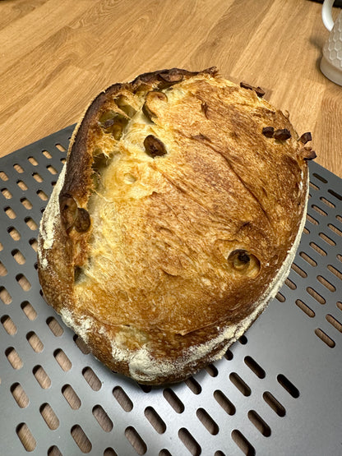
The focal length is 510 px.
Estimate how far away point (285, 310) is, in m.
0.381
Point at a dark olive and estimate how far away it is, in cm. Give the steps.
Position in the image: (244, 263)
Endpoints: (229, 254), (259, 271)
Apparent size = sqrt((259 - 229)**2 + (271 - 254)**2) = 34 px
Physical size ~ 2.1 cm
Distance from the camera = focal length * physical size / apparent size = 510 * 2.1 / 34 = 31.5 cm
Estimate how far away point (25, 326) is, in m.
0.357
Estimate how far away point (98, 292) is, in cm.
30.7
